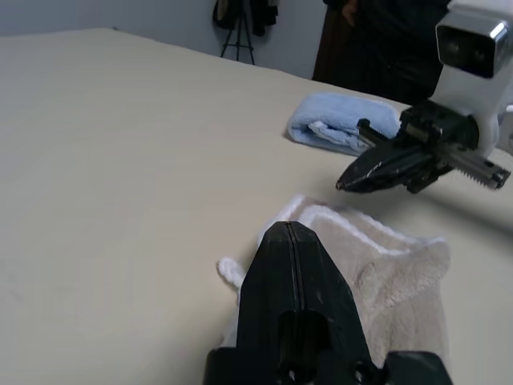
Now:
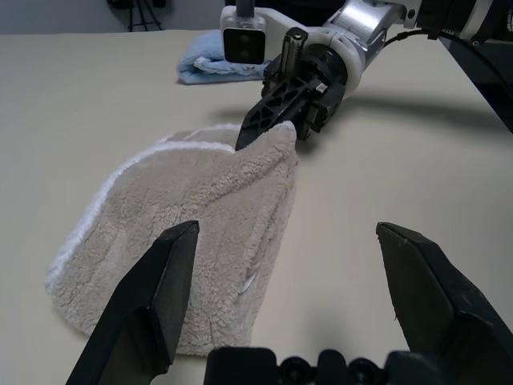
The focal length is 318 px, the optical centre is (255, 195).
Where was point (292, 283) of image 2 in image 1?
out of view
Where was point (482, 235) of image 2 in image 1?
out of view
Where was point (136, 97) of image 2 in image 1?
[242, 141]
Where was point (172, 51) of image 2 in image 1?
[279, 96]
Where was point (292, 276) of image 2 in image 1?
out of view
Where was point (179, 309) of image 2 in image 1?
on the gripper
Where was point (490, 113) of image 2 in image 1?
out of view
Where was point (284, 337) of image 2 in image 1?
out of view
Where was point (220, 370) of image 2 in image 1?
on the gripper
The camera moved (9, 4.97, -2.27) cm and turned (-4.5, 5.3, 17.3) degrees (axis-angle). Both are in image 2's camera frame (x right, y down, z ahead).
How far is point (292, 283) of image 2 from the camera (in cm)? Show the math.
Match in image 1: out of view, so can't triangulate
Depth ≈ 20.9 cm
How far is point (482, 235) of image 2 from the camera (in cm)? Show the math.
Match in image 1: out of view, so can't triangulate
Depth ≈ 22.8 cm
